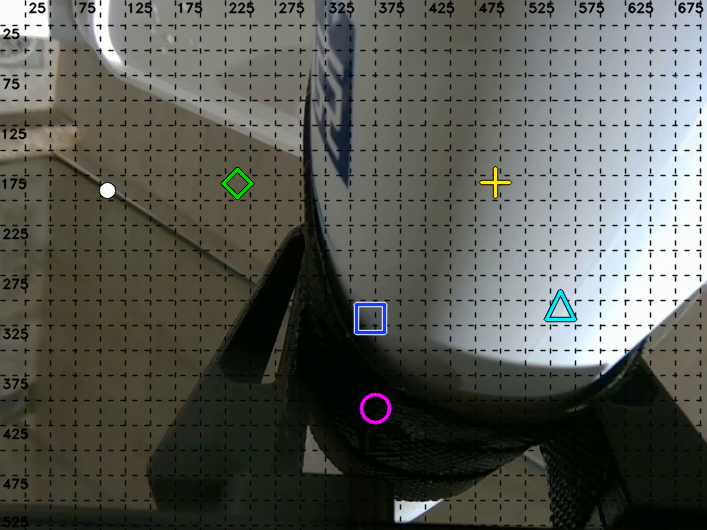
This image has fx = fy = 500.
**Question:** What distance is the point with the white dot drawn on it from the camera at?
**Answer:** 29.1 inches

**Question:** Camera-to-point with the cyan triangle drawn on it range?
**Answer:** 2.3 inches

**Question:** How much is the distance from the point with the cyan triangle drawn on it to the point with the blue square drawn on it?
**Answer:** 1.0 inches

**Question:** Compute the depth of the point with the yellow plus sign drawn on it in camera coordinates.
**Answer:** 1.9 inches

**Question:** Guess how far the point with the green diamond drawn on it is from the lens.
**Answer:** 26.9 inches

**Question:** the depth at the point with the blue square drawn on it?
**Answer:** 2.7 inches

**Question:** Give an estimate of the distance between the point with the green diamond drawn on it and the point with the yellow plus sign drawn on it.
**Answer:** 26.2 inches

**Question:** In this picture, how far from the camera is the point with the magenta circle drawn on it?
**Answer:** 3.2 inches

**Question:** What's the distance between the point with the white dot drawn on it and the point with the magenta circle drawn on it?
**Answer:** 30.1 inches

